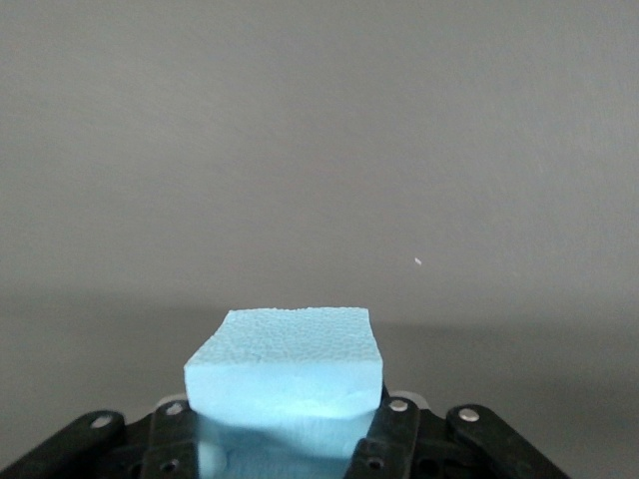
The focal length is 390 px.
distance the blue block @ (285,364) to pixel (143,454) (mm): 41
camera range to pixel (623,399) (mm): 299
